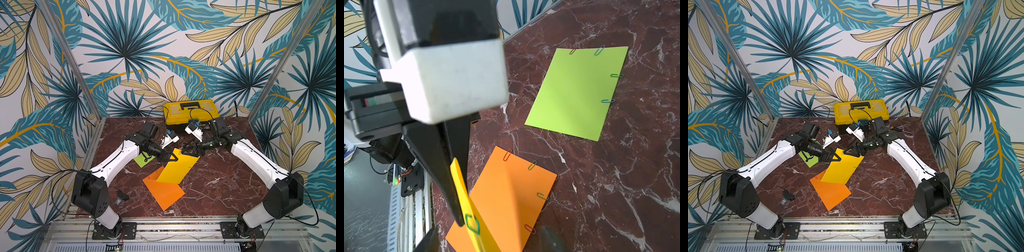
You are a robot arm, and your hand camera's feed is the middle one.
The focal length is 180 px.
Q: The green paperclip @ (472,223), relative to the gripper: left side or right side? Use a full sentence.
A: To reach the green paperclip @ (472,223), the hand has to go left.
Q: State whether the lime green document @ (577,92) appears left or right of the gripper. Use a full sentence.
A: To grasp the lime green document @ (577,92), the jaws have to slide right.
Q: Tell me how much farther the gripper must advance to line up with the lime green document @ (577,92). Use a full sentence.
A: The axial distance from the jaws to the lime green document @ (577,92) is 0.322 m.
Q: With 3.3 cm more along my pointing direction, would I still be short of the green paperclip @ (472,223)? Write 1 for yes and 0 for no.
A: 0
